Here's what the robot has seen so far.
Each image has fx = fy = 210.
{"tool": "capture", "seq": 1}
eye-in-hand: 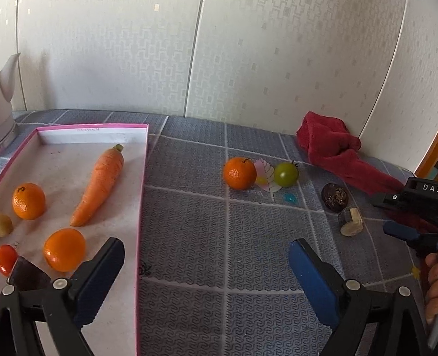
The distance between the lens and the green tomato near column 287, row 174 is twenty-six centimetres.
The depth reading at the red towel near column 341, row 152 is thirty centimetres.
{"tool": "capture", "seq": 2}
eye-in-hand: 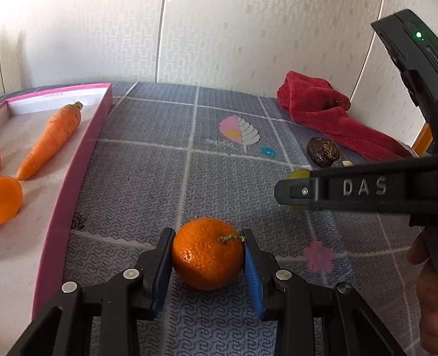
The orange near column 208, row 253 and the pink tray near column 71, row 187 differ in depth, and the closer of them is the orange.
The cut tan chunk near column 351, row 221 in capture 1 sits twenty-one centimetres from the camera.
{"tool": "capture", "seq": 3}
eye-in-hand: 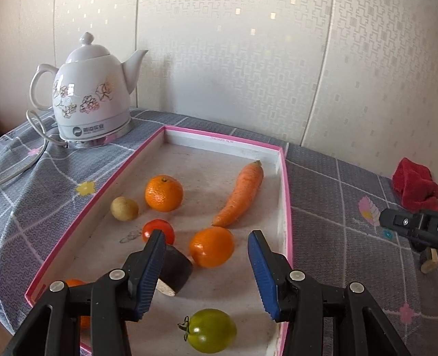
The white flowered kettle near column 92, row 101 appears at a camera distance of twenty-seven centimetres.
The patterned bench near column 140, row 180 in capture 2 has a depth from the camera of sixteen centimetres.
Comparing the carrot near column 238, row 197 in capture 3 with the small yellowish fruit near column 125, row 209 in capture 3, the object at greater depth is the carrot.
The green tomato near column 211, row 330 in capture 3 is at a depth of ten centimetres.
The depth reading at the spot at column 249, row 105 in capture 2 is thirty-one centimetres.
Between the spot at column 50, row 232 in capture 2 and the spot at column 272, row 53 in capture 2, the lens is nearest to the spot at column 50, row 232 in capture 2.
